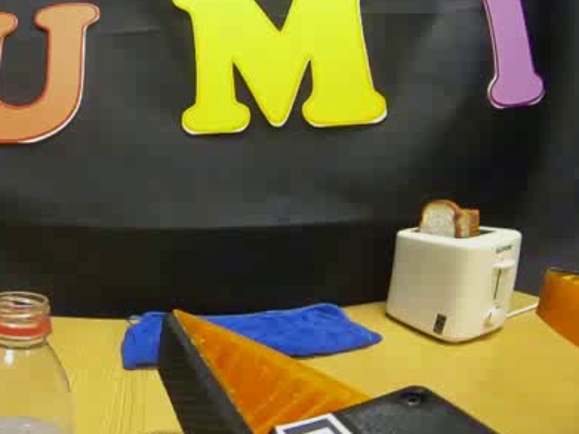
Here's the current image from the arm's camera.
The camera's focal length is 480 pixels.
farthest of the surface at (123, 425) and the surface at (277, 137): The surface at (277, 137).
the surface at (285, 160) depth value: 73.5 cm.
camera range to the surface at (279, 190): 73.3 cm.
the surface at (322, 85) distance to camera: 74.4 cm.
